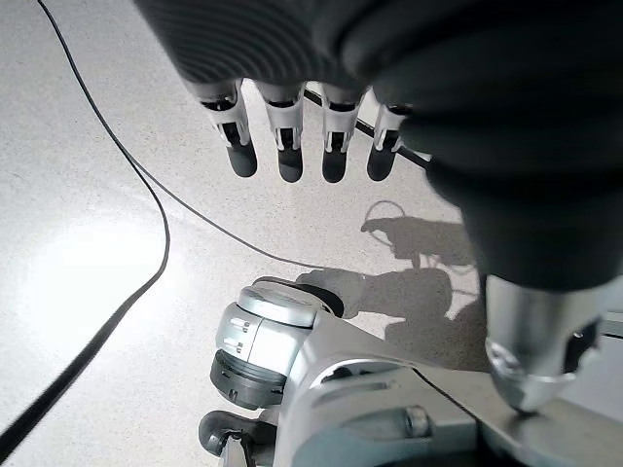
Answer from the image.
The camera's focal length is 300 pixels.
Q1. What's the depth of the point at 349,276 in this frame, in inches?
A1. About 25.0 in from the camera.

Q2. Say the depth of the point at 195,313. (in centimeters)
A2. Approximately 54.5 cm.

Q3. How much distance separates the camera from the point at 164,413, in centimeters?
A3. It's about 53.4 cm away.

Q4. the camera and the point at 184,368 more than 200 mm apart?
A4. yes

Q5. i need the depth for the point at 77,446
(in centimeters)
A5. Estimated at 50.9 cm.

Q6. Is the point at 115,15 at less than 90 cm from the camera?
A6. yes

